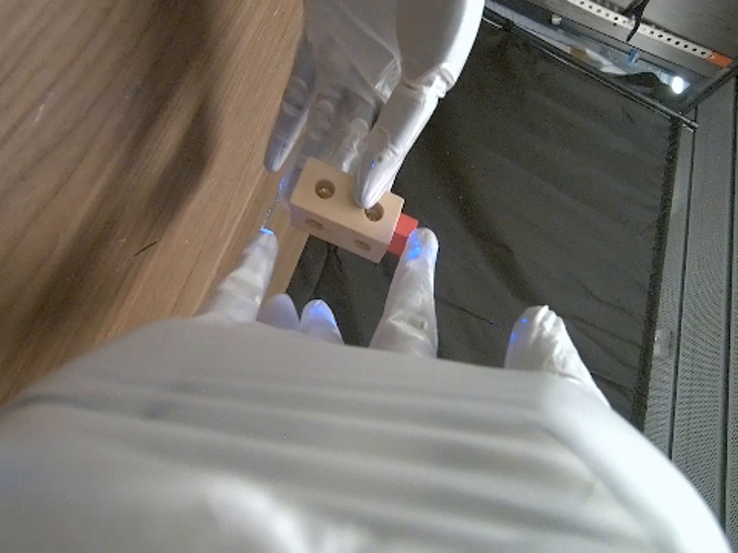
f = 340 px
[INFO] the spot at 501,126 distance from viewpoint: 91.1 cm
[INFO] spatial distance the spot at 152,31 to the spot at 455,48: 17.0 cm
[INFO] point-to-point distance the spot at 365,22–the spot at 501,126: 82.4 cm
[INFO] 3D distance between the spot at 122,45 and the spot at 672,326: 185.2 cm
